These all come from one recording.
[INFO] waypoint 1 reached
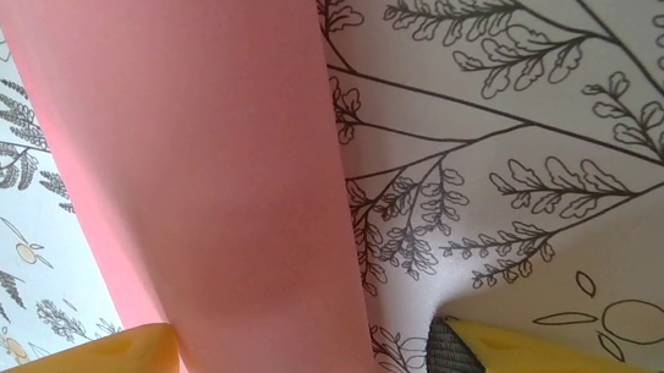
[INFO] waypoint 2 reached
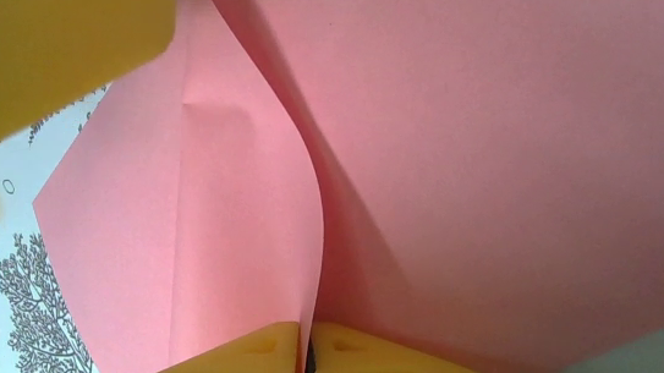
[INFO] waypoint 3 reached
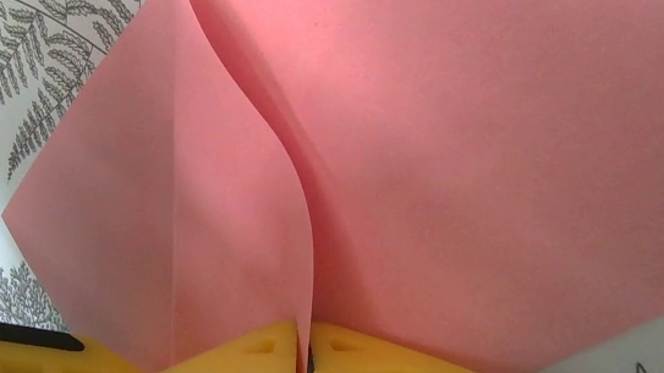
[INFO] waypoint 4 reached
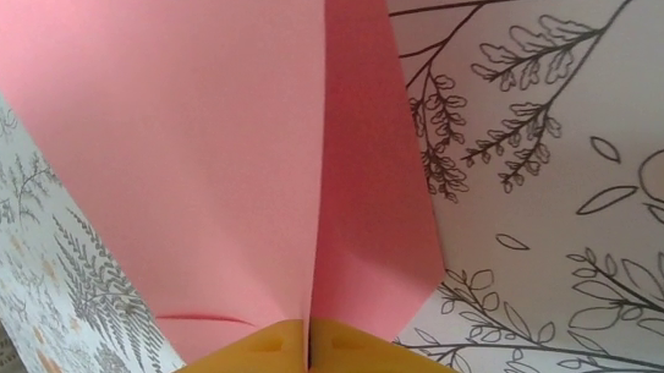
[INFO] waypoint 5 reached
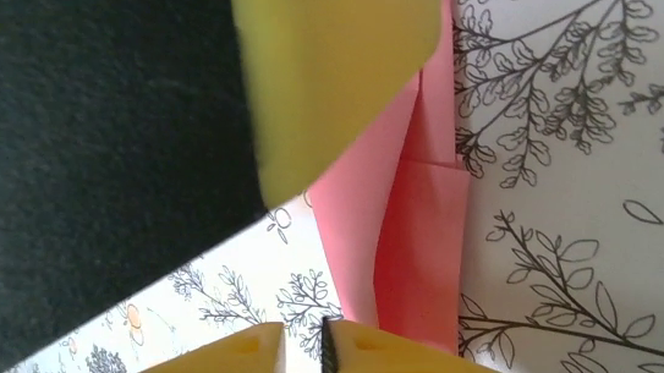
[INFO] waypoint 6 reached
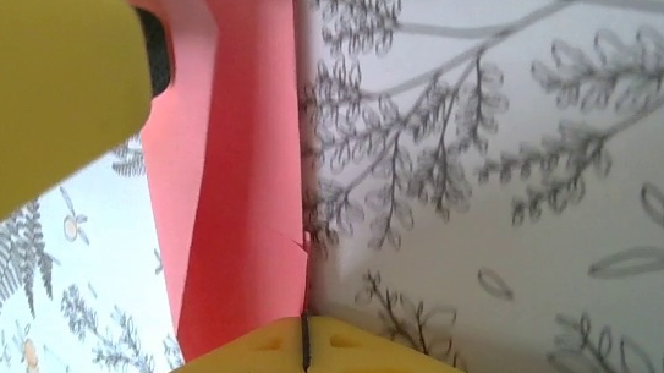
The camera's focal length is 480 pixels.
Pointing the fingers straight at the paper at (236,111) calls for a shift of 1cm left and 4cm up.
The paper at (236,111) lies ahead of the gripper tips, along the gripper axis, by 2cm.
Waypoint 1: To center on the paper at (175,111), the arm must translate left.
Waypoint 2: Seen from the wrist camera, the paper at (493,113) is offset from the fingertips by 3cm right.
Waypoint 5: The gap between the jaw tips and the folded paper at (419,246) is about 3cm.
